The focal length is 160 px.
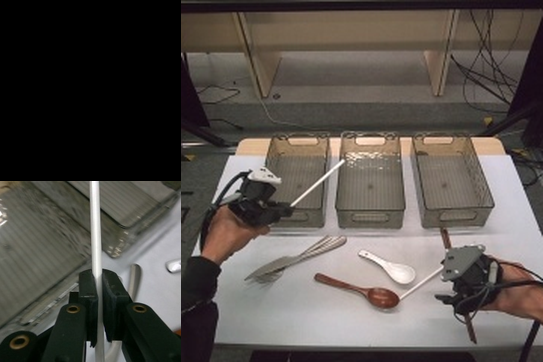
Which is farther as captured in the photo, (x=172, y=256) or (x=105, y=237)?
(x=172, y=256)

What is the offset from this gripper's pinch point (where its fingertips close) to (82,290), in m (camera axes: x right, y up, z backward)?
(-0.008, -0.002, 0.030)

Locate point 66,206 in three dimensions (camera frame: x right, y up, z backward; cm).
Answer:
(-3.8, 10.3, -25.7)

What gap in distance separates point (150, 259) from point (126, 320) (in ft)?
0.677

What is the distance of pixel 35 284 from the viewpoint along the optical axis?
0.758 ft

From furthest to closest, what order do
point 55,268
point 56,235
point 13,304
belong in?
1. point 56,235
2. point 55,268
3. point 13,304

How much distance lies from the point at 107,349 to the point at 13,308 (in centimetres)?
13.4

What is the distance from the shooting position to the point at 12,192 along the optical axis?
11.80 inches

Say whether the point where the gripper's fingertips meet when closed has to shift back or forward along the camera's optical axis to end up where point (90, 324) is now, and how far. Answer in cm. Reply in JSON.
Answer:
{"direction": "back", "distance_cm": 3.7}

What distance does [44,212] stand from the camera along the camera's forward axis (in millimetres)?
282

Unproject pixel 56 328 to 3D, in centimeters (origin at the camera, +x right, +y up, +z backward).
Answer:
(-1.2, -2.1, -6.0)

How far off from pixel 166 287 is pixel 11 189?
1.050ft

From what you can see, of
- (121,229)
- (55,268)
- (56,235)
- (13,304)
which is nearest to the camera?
(121,229)

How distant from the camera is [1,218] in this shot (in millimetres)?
276

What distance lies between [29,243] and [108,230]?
5.09 inches

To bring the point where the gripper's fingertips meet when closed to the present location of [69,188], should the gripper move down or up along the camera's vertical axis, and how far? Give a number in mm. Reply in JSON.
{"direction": "up", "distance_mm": 119}

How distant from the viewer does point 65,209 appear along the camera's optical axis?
0.266 m

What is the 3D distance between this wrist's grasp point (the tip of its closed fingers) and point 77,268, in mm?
133

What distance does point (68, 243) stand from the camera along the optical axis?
0.259 meters

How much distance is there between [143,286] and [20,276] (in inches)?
7.06

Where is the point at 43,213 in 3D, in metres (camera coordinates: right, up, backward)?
(-0.082, 0.102, -0.281)

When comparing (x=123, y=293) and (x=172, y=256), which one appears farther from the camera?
(x=172, y=256)

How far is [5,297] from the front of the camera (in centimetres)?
22.1

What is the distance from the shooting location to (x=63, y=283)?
9.15 inches

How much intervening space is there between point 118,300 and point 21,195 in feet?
0.990

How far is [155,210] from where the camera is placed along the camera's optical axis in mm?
199
